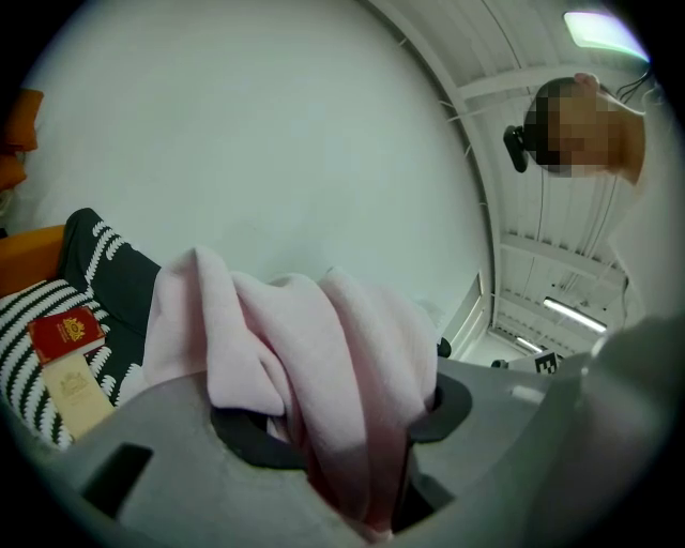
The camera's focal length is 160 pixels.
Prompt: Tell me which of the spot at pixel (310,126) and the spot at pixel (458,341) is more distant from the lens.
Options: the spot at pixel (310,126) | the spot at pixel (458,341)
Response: the spot at pixel (458,341)

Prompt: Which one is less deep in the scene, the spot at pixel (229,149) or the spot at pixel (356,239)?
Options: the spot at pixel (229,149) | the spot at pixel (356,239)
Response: the spot at pixel (229,149)

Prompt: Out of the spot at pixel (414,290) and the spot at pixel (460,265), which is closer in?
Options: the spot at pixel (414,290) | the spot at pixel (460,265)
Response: the spot at pixel (414,290)

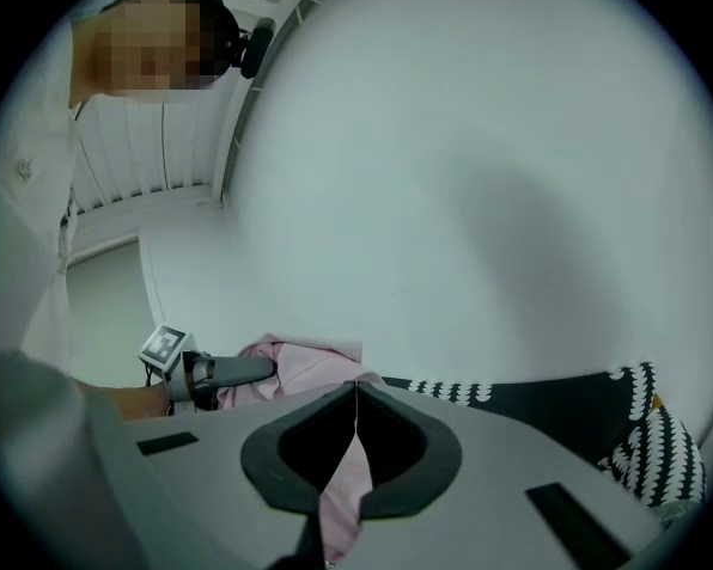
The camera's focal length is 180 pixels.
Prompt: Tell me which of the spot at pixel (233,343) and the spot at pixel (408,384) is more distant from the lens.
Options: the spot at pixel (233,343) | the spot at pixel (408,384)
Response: the spot at pixel (233,343)

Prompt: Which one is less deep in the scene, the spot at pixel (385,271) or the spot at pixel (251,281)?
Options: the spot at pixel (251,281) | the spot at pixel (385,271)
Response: the spot at pixel (385,271)

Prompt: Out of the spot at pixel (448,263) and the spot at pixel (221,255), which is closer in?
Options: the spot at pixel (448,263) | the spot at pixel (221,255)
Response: the spot at pixel (448,263)

